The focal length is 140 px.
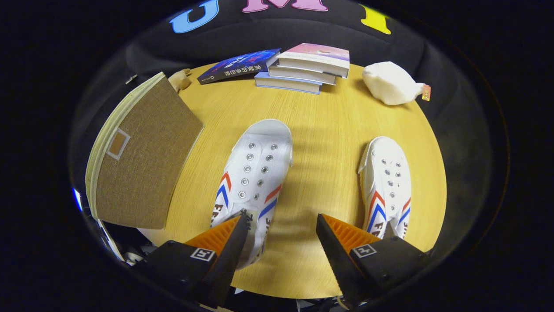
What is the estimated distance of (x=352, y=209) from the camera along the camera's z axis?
0.563 ft

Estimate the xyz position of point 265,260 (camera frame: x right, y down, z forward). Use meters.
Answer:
(-0.018, 0.161, 0.146)

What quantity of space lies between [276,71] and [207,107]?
0.658 feet

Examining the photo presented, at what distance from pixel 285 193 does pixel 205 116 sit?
0.272 m

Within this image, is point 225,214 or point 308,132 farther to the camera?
point 308,132

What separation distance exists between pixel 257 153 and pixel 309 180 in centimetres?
8.9

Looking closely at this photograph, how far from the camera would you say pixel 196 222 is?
0.594 feet

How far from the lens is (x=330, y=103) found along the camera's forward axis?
293 mm

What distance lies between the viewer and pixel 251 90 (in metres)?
0.343

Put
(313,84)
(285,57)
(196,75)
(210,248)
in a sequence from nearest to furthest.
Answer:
(210,248), (285,57), (313,84), (196,75)

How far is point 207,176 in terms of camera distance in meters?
0.222

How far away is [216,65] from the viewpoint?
1.352 ft

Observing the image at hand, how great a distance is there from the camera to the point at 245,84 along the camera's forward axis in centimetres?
36.5

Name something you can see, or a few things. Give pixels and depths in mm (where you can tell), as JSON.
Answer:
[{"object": "closed storage box", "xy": [142, 160]}, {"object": "table", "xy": [322, 130], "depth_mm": 251}]

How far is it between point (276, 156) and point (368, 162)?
0.130 m

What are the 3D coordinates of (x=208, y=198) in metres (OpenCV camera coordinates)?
(-0.110, 0.075, 0.202)

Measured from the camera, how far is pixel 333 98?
0.990 feet

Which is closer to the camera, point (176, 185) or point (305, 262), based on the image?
point (305, 262)
